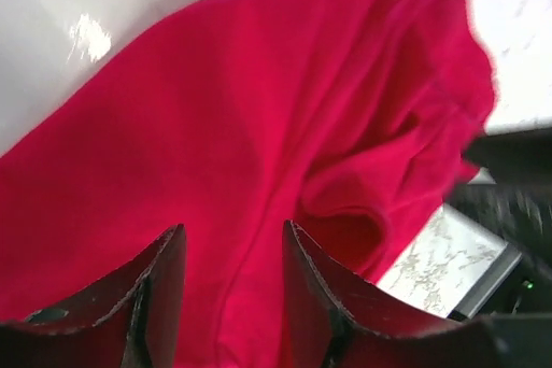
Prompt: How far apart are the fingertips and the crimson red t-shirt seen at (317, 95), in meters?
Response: About 0.071 meters

